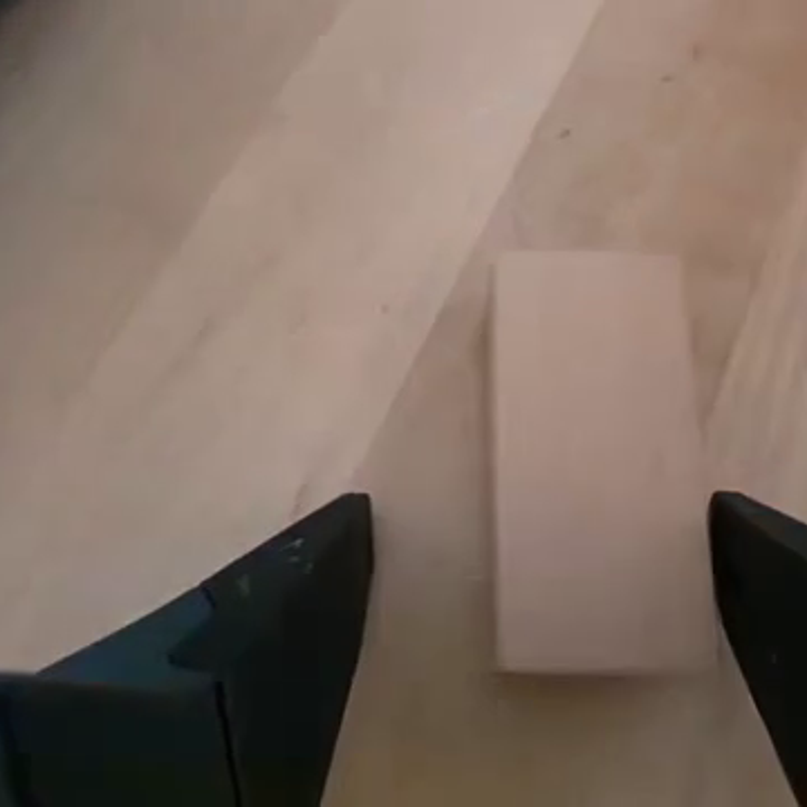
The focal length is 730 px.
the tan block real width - 2.9 cm
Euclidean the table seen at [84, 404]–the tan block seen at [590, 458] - 7.8 cm
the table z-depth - 11.2 cm
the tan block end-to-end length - 5.9 cm
